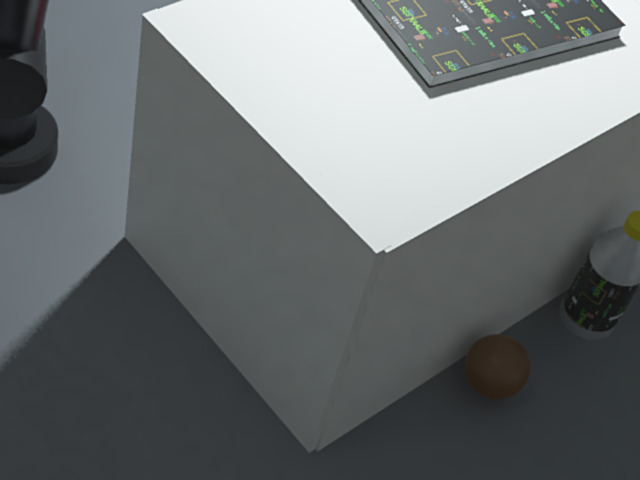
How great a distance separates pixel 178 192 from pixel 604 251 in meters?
0.440

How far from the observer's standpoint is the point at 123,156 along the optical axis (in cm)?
134.1

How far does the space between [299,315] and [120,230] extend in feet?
1.027

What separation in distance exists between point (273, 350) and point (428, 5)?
353 millimetres

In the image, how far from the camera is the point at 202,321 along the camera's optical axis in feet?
3.943

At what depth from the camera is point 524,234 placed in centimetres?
109.8

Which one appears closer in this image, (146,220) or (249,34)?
(249,34)

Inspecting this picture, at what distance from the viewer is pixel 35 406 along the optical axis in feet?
3.658

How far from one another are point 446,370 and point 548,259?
0.156 m

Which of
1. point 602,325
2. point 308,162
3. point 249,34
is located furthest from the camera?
point 602,325

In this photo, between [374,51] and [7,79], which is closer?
[374,51]

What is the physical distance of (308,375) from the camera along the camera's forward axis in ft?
3.520

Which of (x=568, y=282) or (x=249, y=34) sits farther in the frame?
(x=568, y=282)

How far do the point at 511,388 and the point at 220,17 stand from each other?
462 mm

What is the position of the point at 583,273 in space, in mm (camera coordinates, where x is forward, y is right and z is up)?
(1247, 279, -35)

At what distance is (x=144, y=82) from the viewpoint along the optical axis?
108.8 cm

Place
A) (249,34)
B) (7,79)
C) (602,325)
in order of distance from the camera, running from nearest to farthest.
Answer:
1. (249,34)
2. (7,79)
3. (602,325)

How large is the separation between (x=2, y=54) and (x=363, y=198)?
1.431ft

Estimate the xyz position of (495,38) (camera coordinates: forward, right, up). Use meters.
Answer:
(1.081, 0.161, 0.185)

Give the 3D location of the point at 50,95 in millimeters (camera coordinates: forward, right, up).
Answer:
(1383, -316, 170)

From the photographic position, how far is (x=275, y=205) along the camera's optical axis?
995mm

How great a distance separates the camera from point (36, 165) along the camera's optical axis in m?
1.278

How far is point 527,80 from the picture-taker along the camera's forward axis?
1.075 m
